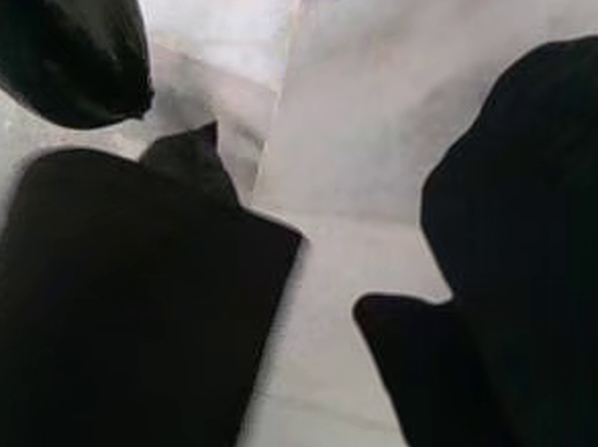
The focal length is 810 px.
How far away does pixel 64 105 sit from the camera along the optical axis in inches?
3.49

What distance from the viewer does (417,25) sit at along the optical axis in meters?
0.70

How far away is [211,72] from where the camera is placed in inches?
27.15

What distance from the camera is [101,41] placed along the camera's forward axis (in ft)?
0.28

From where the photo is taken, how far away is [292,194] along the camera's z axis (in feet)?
2.42

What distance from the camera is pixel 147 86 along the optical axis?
102 millimetres

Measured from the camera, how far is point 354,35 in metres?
0.70
